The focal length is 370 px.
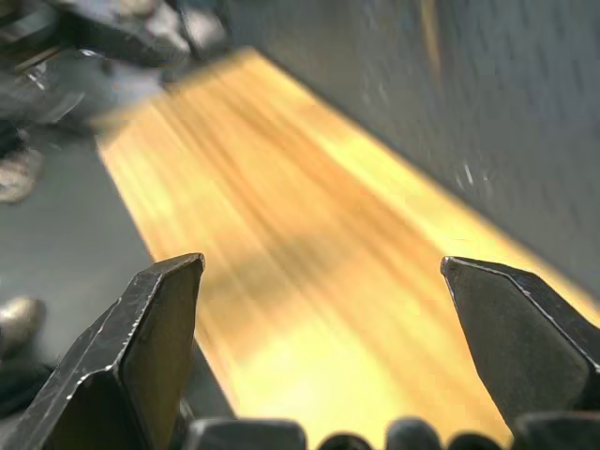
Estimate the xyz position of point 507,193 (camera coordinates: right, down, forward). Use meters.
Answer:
(0.196, -0.028, 0.338)

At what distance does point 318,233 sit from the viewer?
37.3 centimetres

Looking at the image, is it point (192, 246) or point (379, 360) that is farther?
point (192, 246)

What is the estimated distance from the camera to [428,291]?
12.75 inches

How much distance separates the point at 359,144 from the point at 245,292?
232 millimetres

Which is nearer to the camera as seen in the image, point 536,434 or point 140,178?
point 536,434

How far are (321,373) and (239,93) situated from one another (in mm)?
412

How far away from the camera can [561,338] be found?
0.206 feet

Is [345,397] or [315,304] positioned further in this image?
[315,304]

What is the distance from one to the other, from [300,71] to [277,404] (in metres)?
0.431

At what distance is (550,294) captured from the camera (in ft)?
0.235

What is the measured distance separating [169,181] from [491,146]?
1.130 feet

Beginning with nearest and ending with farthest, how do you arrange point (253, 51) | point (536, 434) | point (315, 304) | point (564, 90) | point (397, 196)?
1. point (536, 434)
2. point (564, 90)
3. point (315, 304)
4. point (397, 196)
5. point (253, 51)

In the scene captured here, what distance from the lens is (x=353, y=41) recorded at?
1.309 feet

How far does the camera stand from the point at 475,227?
0.364 metres

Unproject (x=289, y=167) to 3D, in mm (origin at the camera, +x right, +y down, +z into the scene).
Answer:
(-8, -67, 435)

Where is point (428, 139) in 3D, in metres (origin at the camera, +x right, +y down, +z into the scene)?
(0.139, -0.089, 0.385)

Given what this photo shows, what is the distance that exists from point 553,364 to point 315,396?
24.2 centimetres

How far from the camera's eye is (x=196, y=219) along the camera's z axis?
39.6cm

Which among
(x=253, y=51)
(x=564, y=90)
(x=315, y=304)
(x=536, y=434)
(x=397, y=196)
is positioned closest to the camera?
(x=536, y=434)

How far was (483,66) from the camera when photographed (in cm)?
29.1

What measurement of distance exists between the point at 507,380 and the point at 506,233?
0.324 m

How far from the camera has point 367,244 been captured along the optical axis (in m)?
0.360
